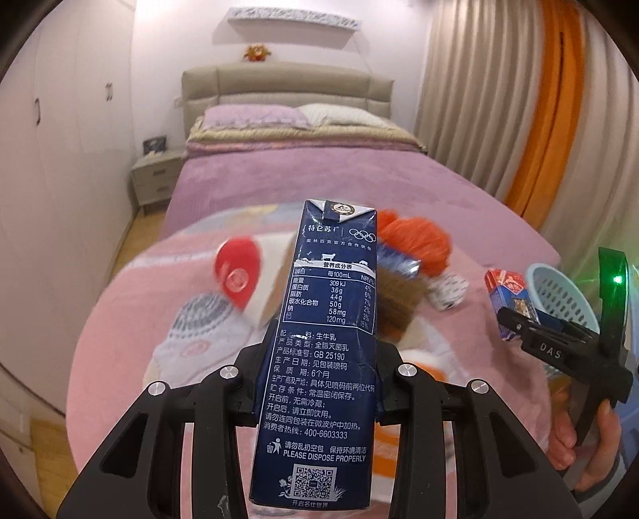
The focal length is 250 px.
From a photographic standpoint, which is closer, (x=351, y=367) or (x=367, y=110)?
(x=351, y=367)

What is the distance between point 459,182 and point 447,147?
967 millimetres

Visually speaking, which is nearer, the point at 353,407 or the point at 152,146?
the point at 353,407

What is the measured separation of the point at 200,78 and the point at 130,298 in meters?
1.919

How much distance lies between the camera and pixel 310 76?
5.195 ft

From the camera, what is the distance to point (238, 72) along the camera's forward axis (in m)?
1.375

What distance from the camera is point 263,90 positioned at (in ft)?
5.044

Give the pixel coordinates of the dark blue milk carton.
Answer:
(325, 347)

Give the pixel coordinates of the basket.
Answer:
(566, 295)

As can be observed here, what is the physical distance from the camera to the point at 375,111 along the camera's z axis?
1.940 metres

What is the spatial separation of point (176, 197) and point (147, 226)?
38.62 inches

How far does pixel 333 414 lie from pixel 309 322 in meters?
0.032

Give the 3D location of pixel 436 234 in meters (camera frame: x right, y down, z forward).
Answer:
(0.137, -0.035, 0.267)

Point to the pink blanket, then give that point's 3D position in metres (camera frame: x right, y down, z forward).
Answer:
[131,319], at (-0.210, 0.061, 0.209)

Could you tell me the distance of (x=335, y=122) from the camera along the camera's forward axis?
58.04 inches

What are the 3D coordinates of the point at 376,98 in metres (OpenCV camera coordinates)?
(0.523, -1.569, 1.888)

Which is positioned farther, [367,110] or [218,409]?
[367,110]

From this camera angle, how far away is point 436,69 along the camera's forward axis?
5.550 ft

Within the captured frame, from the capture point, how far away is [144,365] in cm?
17.8

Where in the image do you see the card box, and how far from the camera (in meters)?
[511, 300], 0.211 meters

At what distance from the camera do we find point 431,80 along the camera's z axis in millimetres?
1810
